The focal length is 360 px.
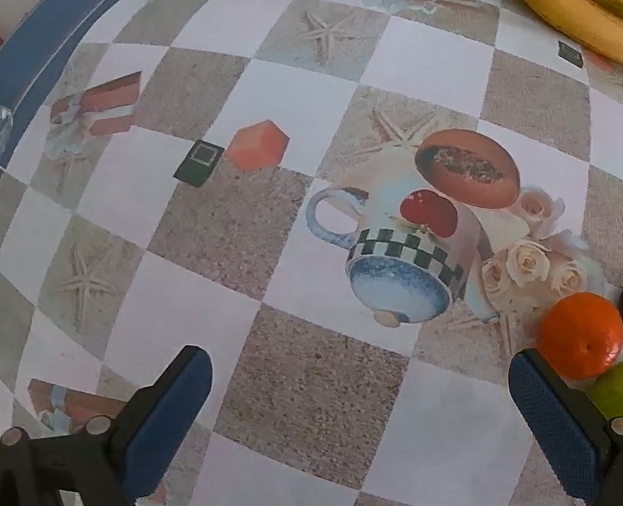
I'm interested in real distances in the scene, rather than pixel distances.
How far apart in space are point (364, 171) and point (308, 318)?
0.234ft

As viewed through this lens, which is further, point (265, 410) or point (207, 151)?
point (207, 151)

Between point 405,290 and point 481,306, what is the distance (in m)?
0.034

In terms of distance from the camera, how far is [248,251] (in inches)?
6.27

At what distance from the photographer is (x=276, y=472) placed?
0.131 meters

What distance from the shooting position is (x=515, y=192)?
150 mm

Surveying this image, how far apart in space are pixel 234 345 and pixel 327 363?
0.132ft

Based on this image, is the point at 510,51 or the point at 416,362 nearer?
the point at 416,362

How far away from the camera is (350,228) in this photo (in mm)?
156

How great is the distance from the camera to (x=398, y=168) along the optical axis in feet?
0.527

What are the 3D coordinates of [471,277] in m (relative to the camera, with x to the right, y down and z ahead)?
(0.068, 0.011, 0.143)

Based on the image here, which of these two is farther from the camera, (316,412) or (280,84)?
(280,84)

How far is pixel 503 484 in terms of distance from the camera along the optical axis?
0.116 meters

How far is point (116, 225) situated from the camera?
17.3 centimetres

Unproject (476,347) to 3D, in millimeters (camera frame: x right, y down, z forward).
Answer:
(68, 40, 135)

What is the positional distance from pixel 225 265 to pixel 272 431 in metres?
0.075

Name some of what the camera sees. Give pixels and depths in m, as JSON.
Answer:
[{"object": "tangerine", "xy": [579, 334], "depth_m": 0.105}]

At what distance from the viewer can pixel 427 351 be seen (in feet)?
0.453
